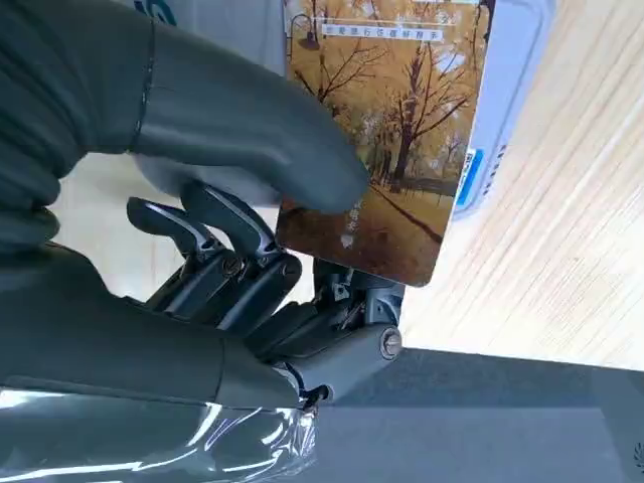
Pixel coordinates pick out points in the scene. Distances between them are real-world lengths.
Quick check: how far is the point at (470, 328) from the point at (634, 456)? 123.9 cm.
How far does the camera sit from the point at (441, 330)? 27.4 cm.
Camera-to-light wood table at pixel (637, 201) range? 22.9 cm.
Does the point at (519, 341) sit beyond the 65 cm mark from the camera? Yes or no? No.
